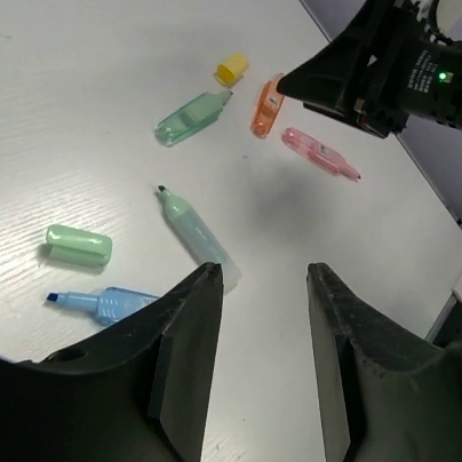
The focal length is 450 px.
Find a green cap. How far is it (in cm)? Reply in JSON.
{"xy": [76, 246], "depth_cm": 30.4}
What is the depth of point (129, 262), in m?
0.338
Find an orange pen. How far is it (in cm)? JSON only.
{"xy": [269, 105], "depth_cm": 50.5}
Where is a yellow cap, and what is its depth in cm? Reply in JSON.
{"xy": [233, 66], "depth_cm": 49.0}
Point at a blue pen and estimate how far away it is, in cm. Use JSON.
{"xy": [116, 303], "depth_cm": 30.4}
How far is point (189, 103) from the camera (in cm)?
43.5
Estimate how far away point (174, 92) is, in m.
0.442
